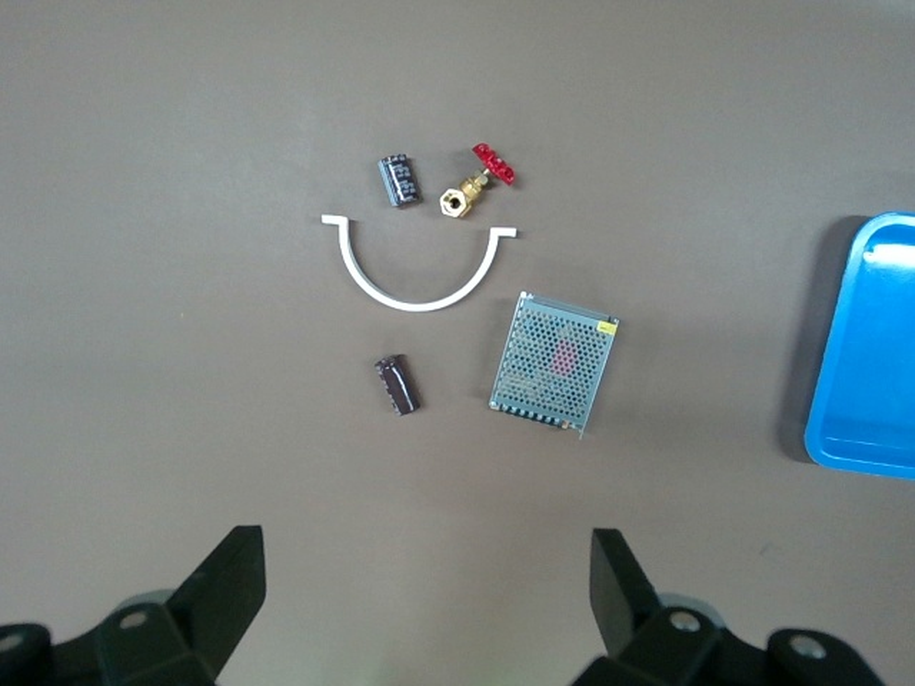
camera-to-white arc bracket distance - 55.7 cm
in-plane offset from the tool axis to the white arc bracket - Right by 4.9 cm / up by 14.5 cm
